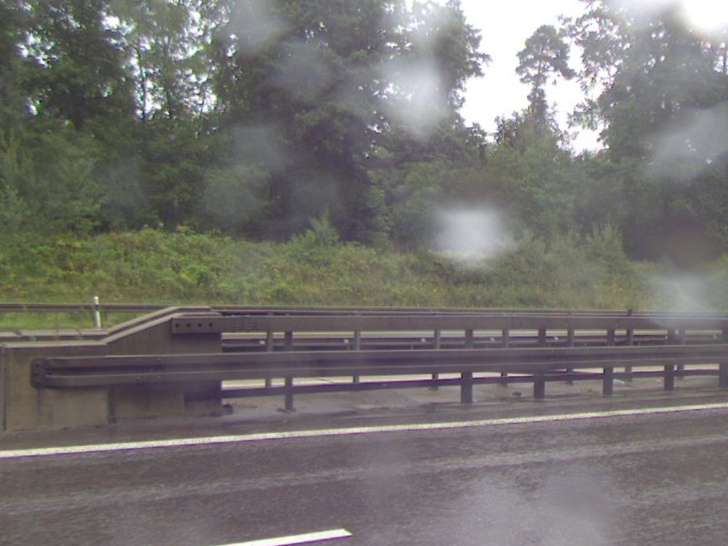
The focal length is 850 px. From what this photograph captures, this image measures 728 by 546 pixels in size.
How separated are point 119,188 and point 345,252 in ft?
41.1

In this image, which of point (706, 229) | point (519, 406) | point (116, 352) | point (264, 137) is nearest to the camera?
point (116, 352)

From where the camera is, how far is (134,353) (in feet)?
31.4

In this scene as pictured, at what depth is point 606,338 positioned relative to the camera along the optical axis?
43.1 ft

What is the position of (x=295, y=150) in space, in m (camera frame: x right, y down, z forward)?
(-3.82, -6.82, 49.82)

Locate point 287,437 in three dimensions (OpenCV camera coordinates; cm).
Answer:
(-90, 191, 1035)

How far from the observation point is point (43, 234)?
35.6 metres

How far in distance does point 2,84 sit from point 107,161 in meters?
5.87

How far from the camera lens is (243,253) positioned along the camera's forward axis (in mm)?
38797

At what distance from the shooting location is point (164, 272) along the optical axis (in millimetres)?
35807

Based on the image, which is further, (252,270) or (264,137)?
(264,137)

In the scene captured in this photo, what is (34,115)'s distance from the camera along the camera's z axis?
45.8 metres

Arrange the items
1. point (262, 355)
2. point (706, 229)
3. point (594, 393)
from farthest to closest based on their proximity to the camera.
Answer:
point (706, 229) → point (594, 393) → point (262, 355)

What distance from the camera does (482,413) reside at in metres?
10.2

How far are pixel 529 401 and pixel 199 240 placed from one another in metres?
28.7

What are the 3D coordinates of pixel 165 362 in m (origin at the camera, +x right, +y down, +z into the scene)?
(-2.21, 0.97, 9.76)

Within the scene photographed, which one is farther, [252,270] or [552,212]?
[552,212]

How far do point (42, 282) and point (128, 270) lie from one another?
335 centimetres

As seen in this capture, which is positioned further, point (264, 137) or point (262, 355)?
point (264, 137)

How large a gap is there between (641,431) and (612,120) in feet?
183

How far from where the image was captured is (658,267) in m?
50.6

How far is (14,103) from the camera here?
42230 mm

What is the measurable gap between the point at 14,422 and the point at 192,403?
1.91m
